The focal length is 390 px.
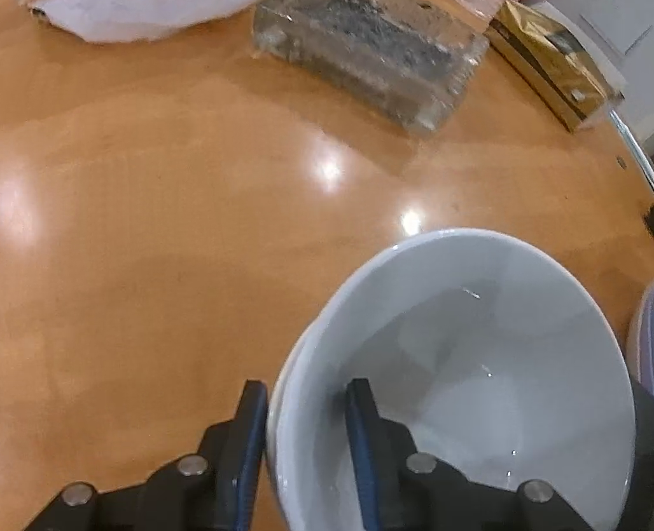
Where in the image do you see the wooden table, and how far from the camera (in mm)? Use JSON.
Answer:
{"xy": [107, 255], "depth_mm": 168}

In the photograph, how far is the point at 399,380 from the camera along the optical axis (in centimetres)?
13.7

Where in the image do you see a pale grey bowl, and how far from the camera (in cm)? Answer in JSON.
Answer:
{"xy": [468, 385], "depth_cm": 14.2}

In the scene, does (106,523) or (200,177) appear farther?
(200,177)

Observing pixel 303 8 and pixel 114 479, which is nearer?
pixel 114 479

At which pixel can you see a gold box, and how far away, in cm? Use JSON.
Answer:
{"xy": [550, 58], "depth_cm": 31.9}

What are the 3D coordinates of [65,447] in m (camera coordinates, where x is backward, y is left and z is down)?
(-0.127, 0.113, 0.078)

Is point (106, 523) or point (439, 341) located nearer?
point (106, 523)

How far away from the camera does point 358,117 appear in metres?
0.25

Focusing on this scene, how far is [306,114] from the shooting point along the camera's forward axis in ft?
0.78

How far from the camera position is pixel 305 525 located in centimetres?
6.6

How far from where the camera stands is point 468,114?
0.962 ft

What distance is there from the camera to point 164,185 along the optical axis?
7.53 inches

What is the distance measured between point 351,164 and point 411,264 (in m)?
0.13

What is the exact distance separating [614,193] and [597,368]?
0.33 m

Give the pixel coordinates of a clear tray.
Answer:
(366, 45)

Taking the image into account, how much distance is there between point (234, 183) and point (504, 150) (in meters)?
0.22

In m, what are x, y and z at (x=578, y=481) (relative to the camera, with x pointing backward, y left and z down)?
(-0.109, -0.098, 0.080)

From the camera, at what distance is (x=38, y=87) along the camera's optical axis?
0.639 ft

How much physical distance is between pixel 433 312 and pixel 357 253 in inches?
3.22

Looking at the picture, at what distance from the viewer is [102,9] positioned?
0.589 feet
